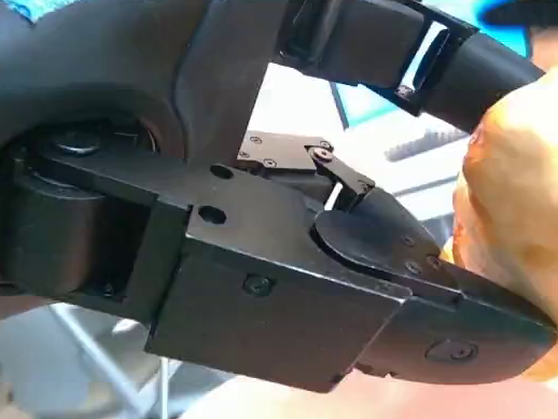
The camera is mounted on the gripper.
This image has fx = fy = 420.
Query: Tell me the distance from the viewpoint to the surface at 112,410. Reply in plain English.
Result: Around 0.894 m.
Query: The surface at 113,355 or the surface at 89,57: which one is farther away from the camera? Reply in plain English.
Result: The surface at 113,355 lies farther out.
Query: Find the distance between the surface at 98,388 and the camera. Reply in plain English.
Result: 0.883 m.
